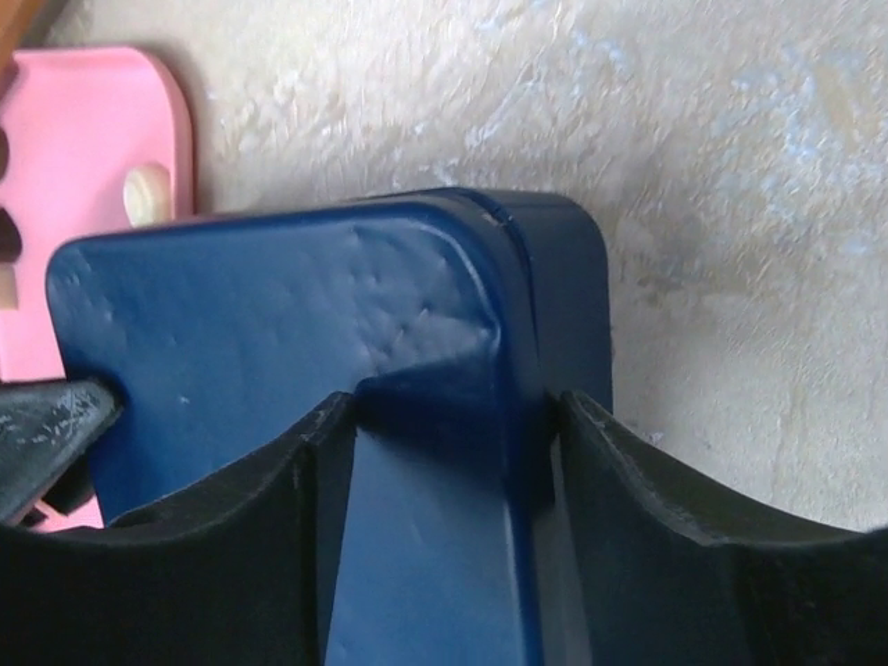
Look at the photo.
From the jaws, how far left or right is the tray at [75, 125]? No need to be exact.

Left by 19 centimeters

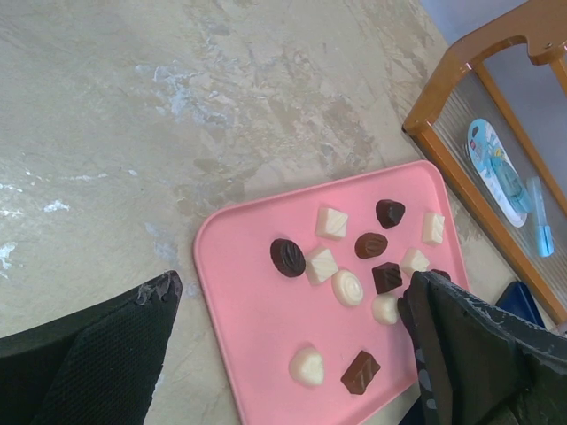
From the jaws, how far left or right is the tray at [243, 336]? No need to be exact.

Left by 6 centimeters

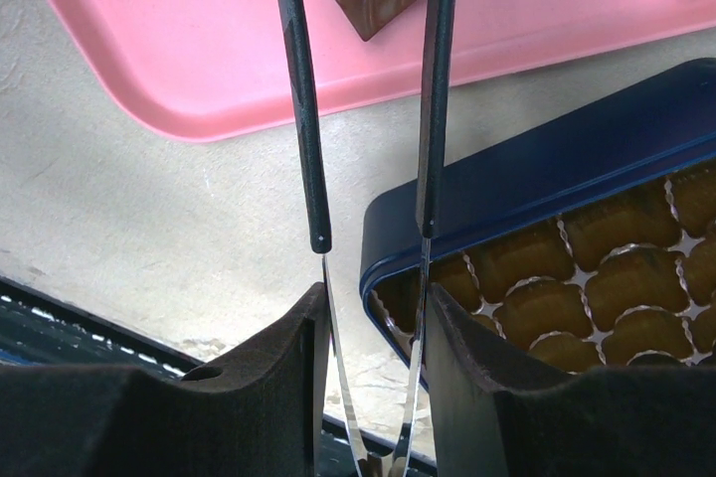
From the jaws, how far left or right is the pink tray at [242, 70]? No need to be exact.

Left by 6 centimeters

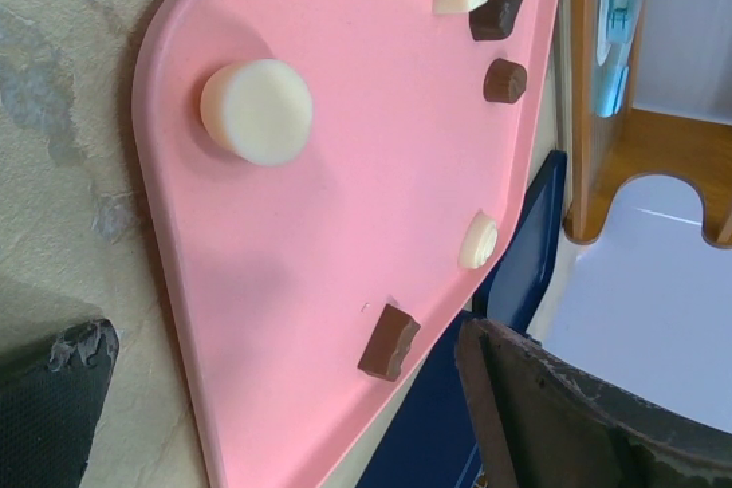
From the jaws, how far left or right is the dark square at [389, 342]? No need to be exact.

Right by 4 centimeters

